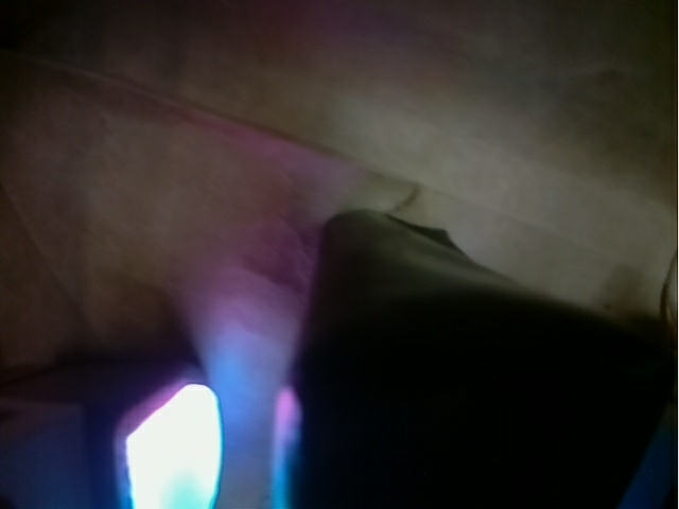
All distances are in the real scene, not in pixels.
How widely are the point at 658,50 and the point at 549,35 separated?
1.04 inches

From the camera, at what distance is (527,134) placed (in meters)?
0.06

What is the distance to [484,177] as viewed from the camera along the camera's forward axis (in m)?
0.06

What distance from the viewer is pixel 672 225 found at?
65 millimetres

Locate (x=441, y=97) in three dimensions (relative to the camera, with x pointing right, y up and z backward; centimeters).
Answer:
(2.0, 2.7, -5.7)

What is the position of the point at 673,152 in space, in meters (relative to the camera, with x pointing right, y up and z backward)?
(0.071, 0.022, -0.062)

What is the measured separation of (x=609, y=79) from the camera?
5.8 cm

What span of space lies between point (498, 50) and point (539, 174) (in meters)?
0.02

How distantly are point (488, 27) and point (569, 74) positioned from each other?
0.02m

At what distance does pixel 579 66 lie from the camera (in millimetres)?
57

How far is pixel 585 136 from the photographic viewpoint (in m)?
0.06

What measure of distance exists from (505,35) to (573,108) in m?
0.02

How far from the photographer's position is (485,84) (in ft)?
0.19

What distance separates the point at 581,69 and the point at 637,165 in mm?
22

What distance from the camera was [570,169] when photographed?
2.39 inches

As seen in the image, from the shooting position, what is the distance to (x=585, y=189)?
6.2 centimetres

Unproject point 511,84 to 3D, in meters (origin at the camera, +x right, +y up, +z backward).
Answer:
(0.032, 0.030, -0.057)
